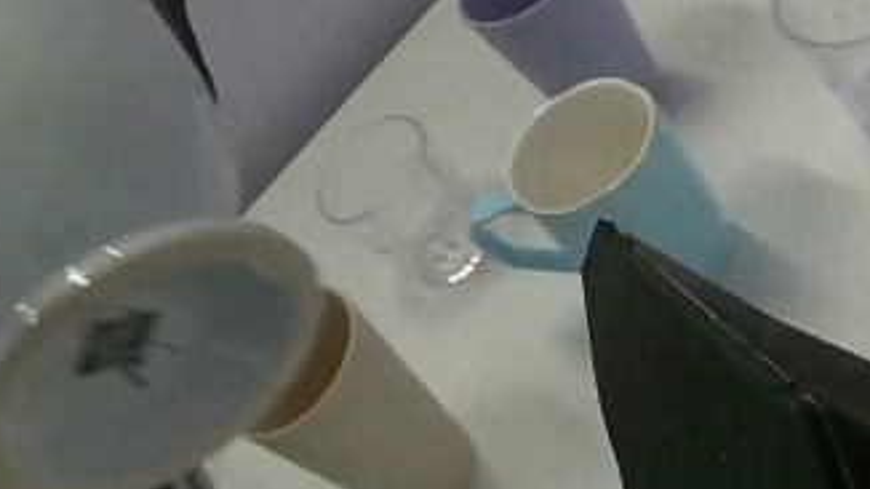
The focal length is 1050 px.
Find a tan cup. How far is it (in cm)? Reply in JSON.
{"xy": [356, 418], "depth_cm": 51.1}
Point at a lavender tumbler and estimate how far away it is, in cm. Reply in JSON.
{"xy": [580, 33], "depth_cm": 60.4}
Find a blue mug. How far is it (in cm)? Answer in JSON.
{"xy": [599, 153], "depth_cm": 55.3}
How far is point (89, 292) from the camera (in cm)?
15.9
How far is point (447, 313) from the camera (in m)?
0.665
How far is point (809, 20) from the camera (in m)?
0.540
